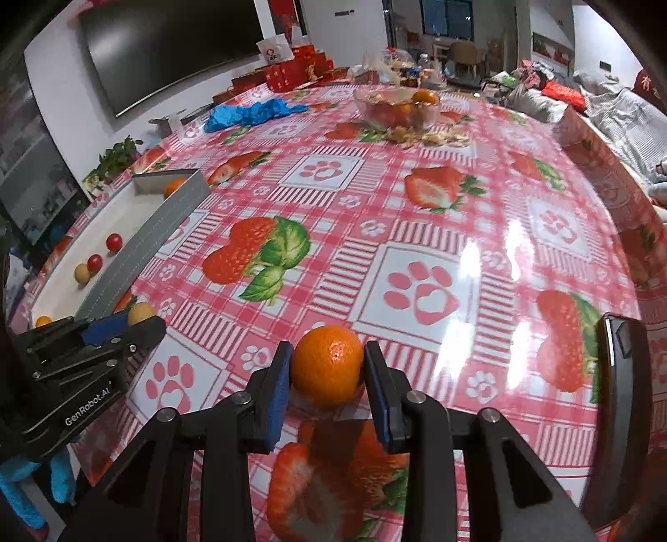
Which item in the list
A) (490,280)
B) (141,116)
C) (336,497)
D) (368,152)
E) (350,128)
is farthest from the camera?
(141,116)

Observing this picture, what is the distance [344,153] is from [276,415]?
11.06 inches

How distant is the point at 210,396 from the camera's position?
0.13 metres

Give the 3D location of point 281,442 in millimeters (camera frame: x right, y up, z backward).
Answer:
(-23, -81, -113)

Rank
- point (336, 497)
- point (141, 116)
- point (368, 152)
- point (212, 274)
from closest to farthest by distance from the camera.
point (336, 497)
point (212, 274)
point (368, 152)
point (141, 116)

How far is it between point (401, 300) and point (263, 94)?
69.9cm

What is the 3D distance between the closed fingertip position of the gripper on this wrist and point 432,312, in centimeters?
6.6

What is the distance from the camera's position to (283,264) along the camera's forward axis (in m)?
0.18

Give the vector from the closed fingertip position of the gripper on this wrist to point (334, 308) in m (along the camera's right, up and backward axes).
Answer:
(0.004, 0.022, -0.026)

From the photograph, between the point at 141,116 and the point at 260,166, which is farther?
the point at 141,116

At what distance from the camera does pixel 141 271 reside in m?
0.21

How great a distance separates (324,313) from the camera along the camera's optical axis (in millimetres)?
154

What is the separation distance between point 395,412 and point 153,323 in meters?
0.17

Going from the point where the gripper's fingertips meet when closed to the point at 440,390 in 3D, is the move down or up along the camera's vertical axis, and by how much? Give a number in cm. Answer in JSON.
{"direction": "down", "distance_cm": 1.8}

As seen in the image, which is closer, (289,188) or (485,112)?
(289,188)

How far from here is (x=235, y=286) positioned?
0.585ft

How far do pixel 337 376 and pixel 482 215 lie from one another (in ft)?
0.60

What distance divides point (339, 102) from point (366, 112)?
197mm

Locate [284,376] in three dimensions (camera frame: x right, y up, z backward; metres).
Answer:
(-0.017, -0.036, -0.094)

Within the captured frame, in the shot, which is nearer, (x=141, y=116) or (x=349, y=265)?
(x=349, y=265)

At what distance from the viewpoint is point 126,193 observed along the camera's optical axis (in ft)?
1.03

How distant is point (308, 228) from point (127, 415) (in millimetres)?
205

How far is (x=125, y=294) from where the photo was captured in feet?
0.65

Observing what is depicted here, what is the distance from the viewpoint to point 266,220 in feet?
0.71

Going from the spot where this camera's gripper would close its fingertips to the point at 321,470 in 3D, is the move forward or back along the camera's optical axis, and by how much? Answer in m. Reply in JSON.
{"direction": "back", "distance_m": 0.028}

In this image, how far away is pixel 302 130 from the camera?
1.111 ft

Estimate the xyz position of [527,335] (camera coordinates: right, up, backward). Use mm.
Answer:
(125, -31, -121)
